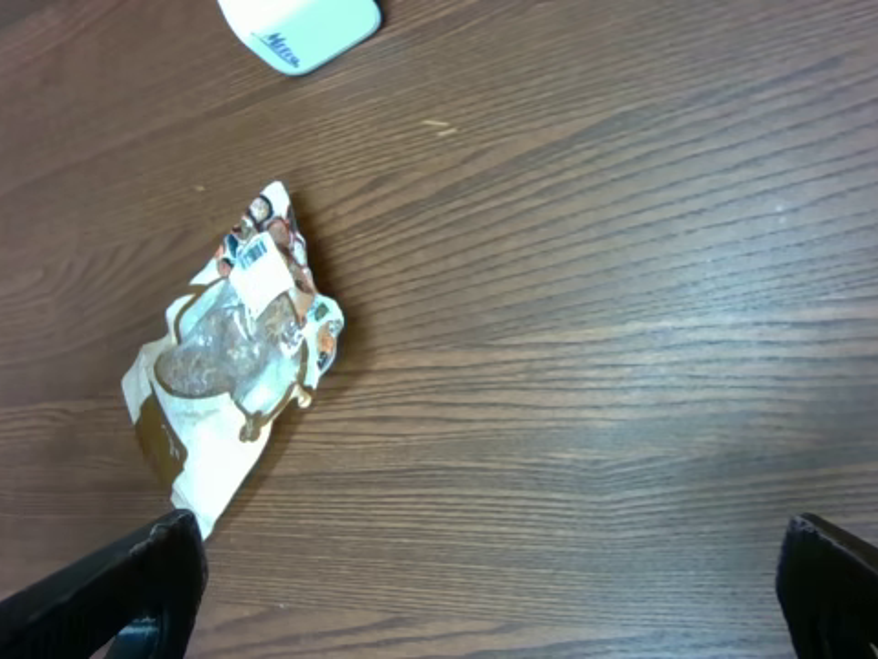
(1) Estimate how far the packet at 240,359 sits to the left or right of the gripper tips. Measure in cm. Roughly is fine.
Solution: 17 centimetres left.
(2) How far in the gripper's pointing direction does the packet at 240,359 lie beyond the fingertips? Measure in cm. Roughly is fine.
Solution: 28 centimetres.
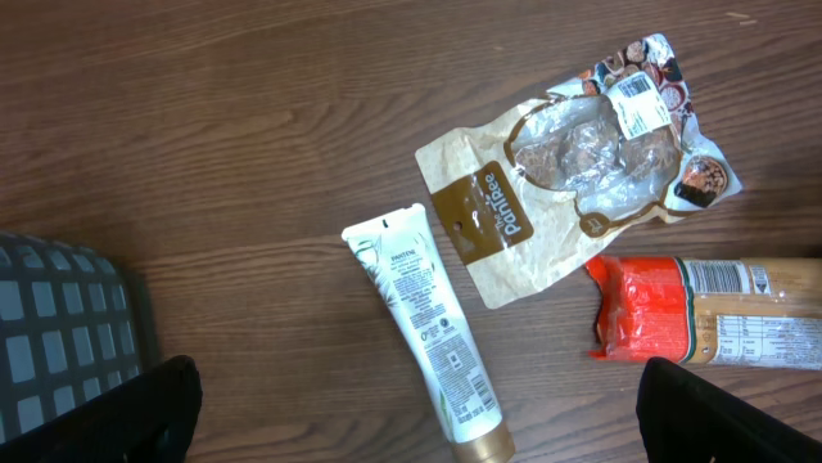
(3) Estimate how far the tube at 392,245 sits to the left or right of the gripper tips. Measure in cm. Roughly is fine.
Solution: 2 centimetres left.
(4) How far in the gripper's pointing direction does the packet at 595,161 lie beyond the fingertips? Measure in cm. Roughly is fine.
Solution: 26 centimetres.
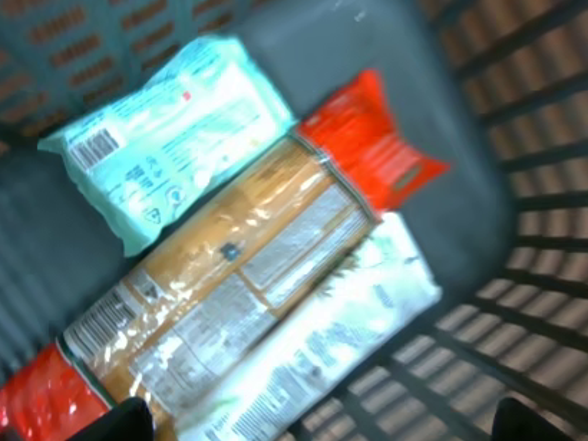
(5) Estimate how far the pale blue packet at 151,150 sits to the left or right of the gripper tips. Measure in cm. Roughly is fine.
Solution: 9 centimetres left.
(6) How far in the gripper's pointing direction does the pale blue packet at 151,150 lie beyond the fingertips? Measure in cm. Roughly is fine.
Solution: 19 centimetres.
